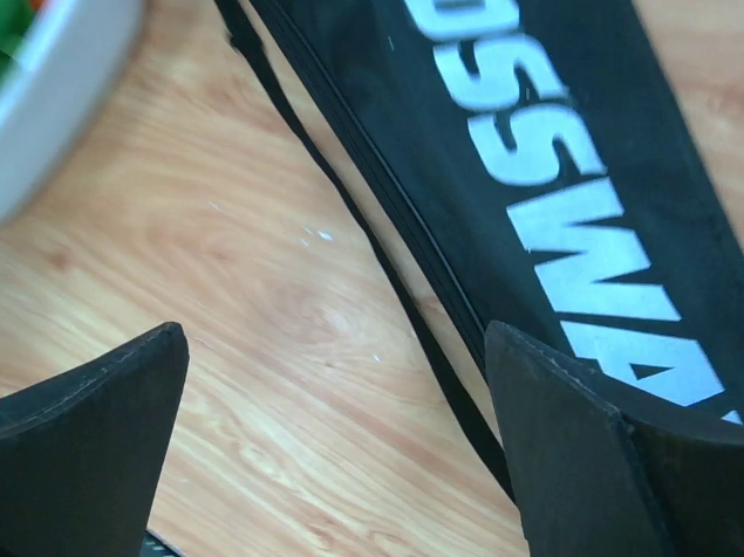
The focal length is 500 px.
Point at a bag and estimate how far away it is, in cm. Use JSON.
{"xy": [495, 100], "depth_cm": 24.3}
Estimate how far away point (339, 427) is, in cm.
28.6
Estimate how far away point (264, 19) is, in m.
0.327
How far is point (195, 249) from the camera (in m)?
0.327
